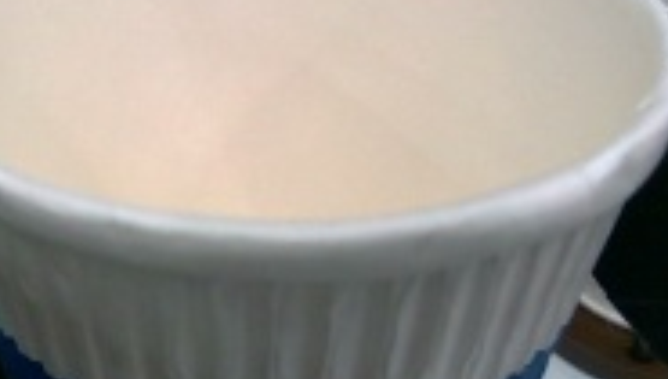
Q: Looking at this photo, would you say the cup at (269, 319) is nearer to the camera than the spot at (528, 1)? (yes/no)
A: Yes
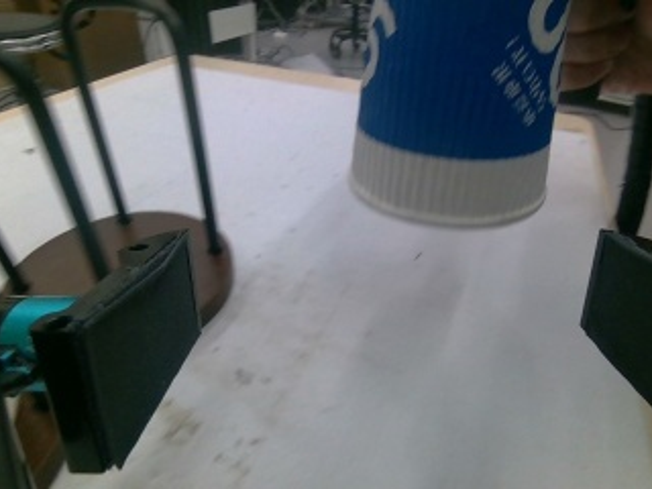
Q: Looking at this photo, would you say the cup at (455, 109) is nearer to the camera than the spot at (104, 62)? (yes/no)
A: Yes
